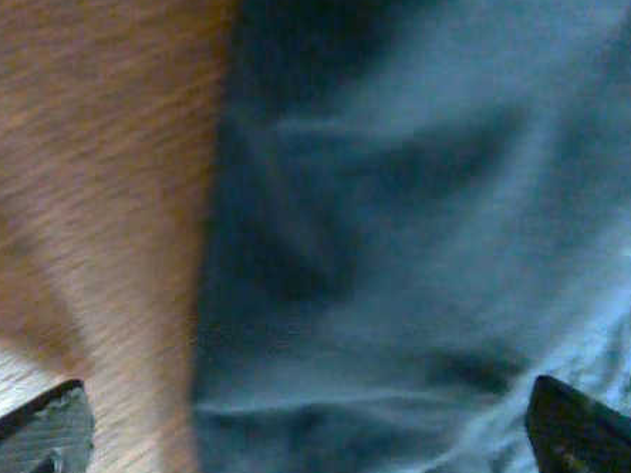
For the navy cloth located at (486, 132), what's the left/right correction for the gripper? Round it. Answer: 4 cm to the right.
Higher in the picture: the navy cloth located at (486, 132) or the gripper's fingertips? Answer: The navy cloth located at (486, 132).
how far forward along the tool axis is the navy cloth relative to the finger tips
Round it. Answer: 5 cm.
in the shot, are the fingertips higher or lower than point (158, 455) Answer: Higher.
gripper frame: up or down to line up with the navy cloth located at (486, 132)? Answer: Up.
